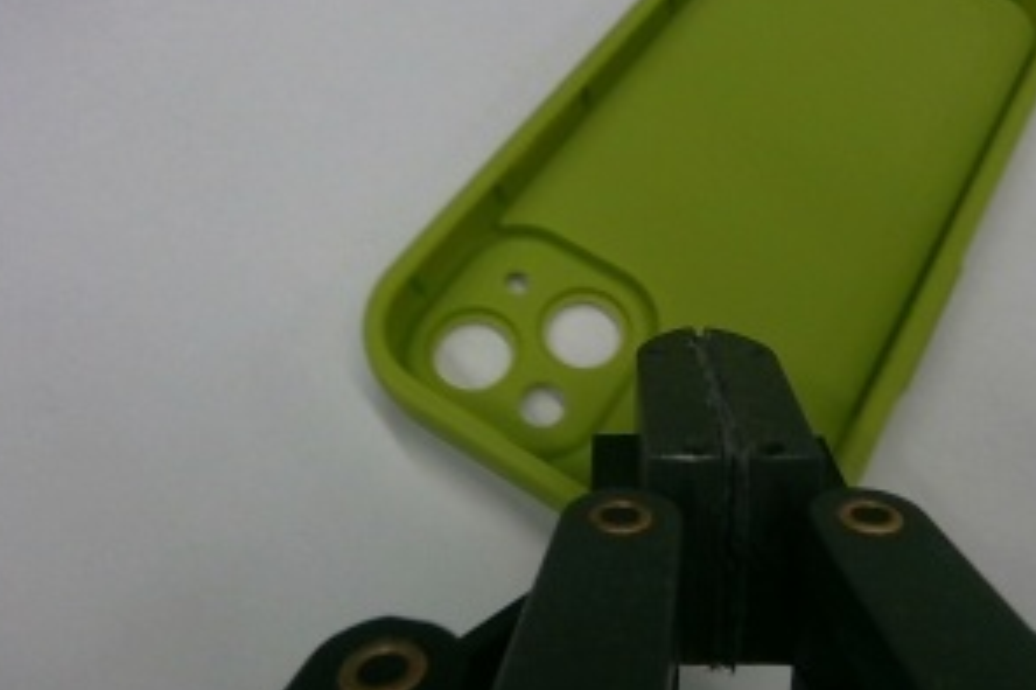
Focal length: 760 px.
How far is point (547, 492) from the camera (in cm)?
11.1
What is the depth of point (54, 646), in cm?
10.1
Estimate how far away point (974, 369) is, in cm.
13.0
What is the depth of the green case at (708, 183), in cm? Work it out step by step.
Real span ≈ 7.9 cm
Edges: (546, 98), (940, 304)
Span in pixels = √((940 − 546)² + (304 − 98)²) = 445 px
Distance from the camera = focal length × real span ÷ span in pixels = 760 × 7.9 ÷ 445 = 13.5 cm
